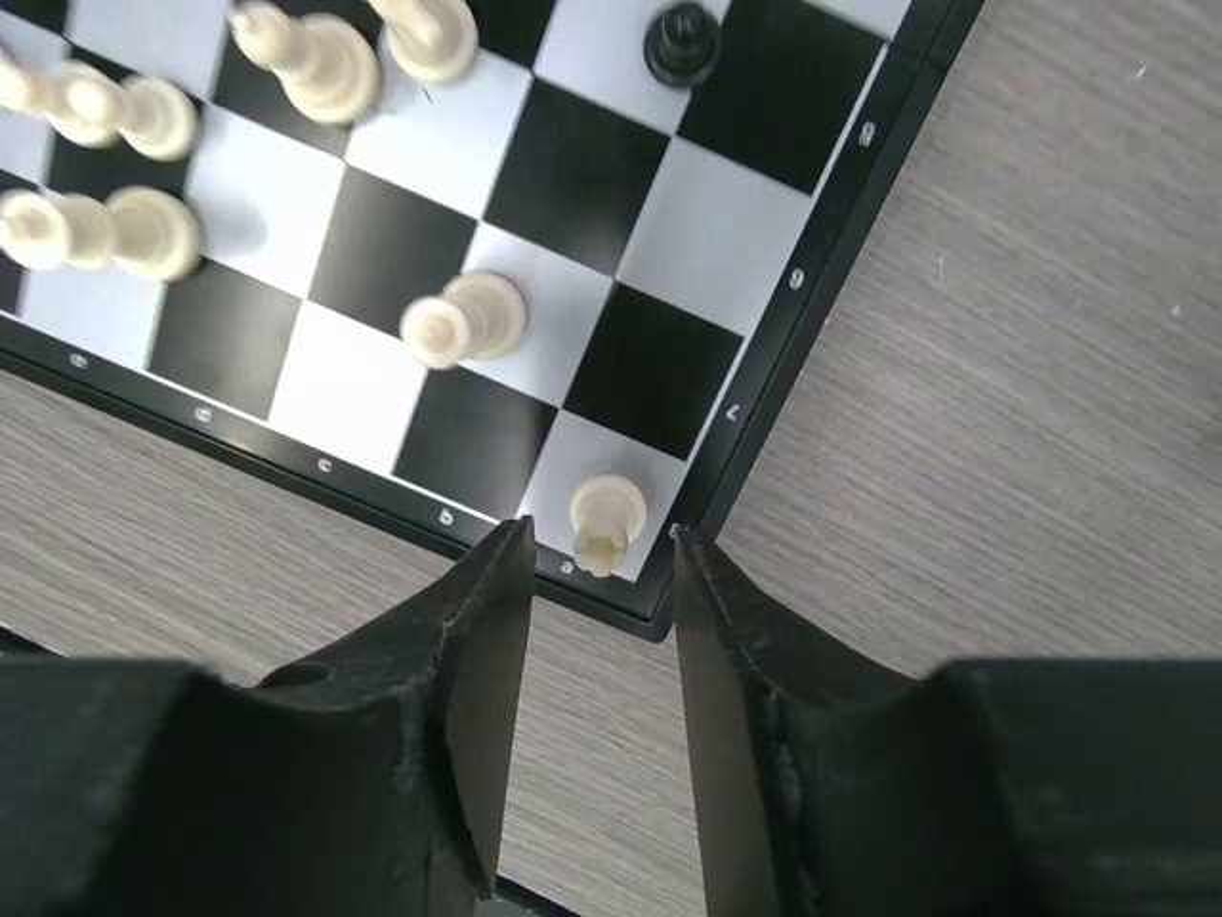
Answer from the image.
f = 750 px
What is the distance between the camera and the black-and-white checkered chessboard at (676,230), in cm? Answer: 15.8 centimetres
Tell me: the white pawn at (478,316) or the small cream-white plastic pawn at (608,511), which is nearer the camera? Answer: the white pawn
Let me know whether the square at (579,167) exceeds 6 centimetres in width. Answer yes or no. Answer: no
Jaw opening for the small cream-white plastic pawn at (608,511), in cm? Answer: 1.6 centimetres
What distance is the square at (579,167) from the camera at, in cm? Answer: 15.6 centimetres
